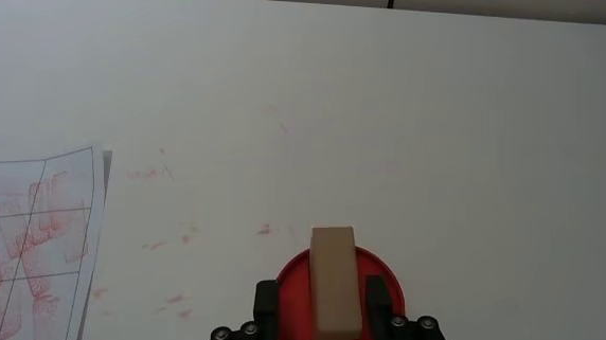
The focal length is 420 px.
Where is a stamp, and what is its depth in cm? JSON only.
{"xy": [333, 285], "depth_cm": 17.3}
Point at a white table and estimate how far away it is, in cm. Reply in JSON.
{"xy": [481, 144], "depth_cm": 26.7}
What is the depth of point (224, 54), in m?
0.302
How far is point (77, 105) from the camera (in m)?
0.280
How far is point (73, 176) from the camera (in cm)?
25.5
